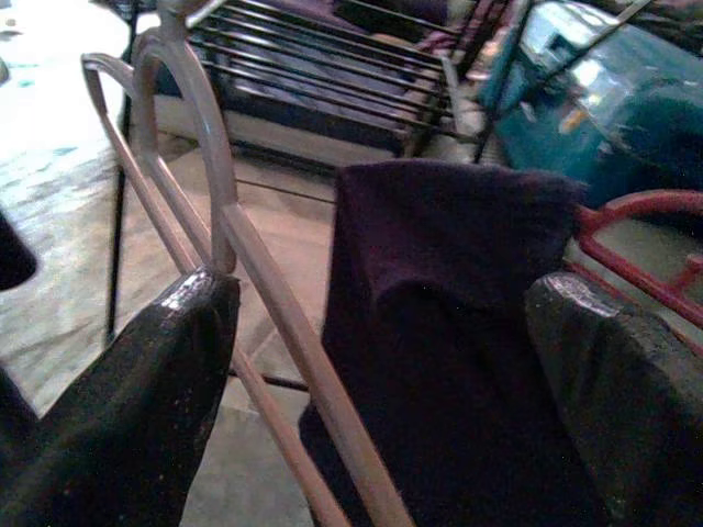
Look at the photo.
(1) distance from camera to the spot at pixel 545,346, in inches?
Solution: 3.7 inches
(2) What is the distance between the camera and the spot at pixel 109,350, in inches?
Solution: 2.7 inches
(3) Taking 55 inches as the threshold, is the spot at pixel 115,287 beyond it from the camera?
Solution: no
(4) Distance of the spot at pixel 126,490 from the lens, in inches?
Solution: 2.4 inches
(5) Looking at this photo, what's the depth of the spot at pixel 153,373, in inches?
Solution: 2.6 inches
